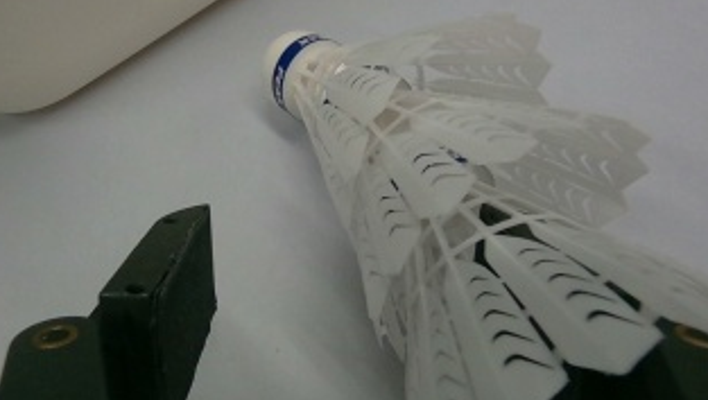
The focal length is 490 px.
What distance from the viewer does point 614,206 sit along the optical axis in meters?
0.142

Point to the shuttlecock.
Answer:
[455, 200]

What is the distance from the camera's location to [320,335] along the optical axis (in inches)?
4.86

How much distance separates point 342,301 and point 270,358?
23 millimetres

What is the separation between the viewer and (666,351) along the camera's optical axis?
69mm

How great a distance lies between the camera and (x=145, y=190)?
15.0 centimetres

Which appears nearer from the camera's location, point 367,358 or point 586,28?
point 367,358

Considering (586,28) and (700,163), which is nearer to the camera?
(700,163)

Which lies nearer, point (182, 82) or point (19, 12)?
point (19, 12)

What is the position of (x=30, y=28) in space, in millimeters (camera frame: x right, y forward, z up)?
(-99, 141, 53)

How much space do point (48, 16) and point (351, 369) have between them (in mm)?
137

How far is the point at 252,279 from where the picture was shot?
132 mm

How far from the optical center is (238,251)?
0.137 m

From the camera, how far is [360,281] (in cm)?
13.2

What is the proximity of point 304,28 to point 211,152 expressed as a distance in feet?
0.218

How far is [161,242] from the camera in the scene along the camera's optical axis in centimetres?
7.9

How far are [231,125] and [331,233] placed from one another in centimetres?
5.5

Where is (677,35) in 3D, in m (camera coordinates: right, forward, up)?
(0.110, 0.181, 0.056)
